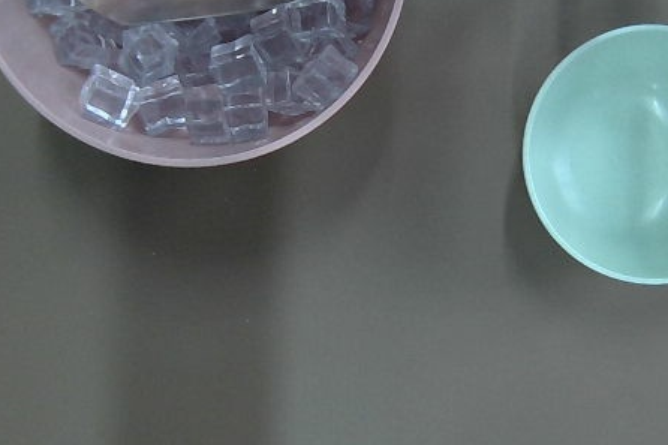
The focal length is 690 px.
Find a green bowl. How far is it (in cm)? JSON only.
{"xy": [653, 155], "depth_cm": 40.9}
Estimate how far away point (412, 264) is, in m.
0.410
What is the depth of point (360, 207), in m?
0.409
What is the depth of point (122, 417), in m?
0.400
